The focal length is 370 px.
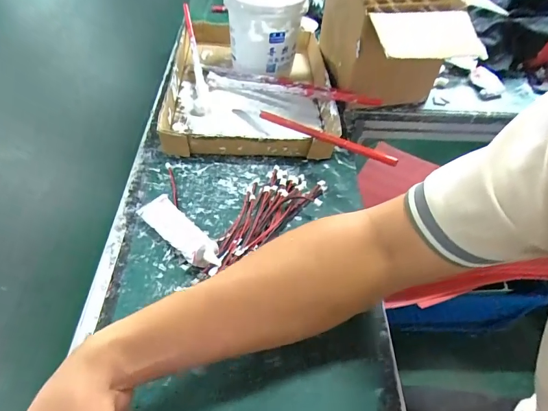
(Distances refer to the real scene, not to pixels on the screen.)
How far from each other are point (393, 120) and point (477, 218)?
35.9cm

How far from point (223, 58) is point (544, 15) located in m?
0.55

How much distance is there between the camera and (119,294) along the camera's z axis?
351 millimetres

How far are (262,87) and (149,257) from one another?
1.039 ft

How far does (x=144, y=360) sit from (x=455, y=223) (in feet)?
0.77

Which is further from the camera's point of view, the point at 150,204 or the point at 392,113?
the point at 392,113

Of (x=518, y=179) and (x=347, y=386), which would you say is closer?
(x=518, y=179)

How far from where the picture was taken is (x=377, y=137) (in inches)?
24.11

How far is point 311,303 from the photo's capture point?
0.924ft

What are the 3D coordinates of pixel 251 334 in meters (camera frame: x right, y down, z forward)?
(-0.017, 0.098, 0.276)

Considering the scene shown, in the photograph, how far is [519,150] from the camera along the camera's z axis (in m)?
0.25

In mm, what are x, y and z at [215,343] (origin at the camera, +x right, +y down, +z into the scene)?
(-43, 103, 271)

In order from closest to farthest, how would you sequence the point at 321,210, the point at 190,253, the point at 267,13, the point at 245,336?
1. the point at 245,336
2. the point at 190,253
3. the point at 321,210
4. the point at 267,13

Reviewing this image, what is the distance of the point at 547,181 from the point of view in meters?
0.23

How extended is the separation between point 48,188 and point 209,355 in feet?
4.38

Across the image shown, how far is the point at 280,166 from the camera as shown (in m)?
0.46

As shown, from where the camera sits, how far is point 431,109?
1.881 ft

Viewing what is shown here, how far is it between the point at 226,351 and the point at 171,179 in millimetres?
244

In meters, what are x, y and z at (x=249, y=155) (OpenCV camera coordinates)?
(-0.033, -0.067, 0.485)

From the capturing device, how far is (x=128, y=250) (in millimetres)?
383

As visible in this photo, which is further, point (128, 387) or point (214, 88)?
point (214, 88)

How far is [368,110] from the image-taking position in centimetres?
56.3

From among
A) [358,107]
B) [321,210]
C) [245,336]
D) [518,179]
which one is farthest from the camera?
[358,107]
